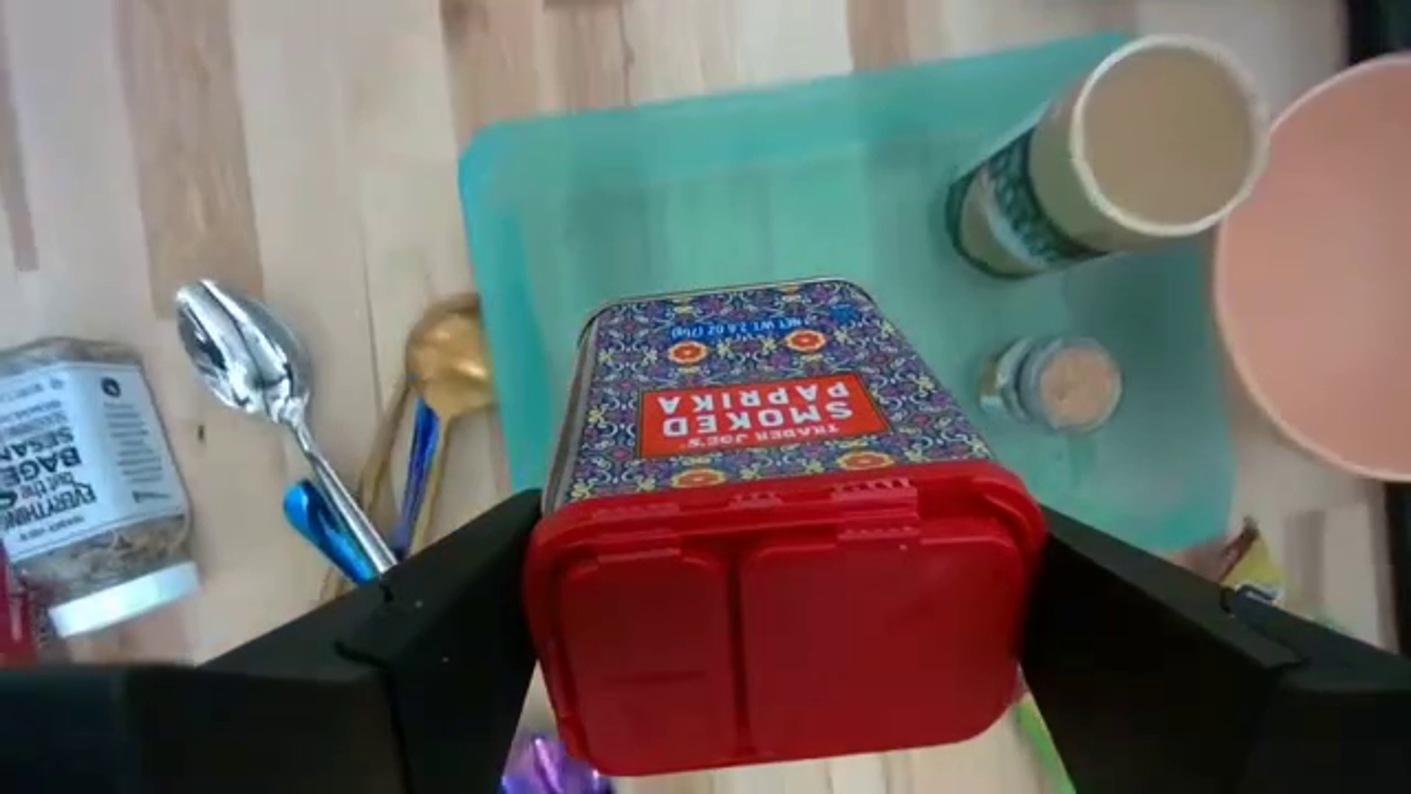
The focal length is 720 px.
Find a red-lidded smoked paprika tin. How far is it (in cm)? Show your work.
Location: (772, 473)
Edges: (530, 547), (1030, 497)
Span in pixels = √((1030 − 530)² + (547 − 497)²) = 502 px
True span ≈ 5.8 cm
Depth = focal length × true span / span in pixels = 720 × 5.8 / 502 = 8.3 cm
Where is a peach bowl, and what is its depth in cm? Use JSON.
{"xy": [1323, 290], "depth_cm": 31.2}
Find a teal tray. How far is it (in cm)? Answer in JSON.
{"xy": [598, 201], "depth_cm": 31.2}
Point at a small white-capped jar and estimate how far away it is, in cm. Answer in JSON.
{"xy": [1114, 151], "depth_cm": 21.1}
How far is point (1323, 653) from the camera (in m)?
0.061
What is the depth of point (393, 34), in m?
0.308
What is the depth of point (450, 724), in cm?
7.2
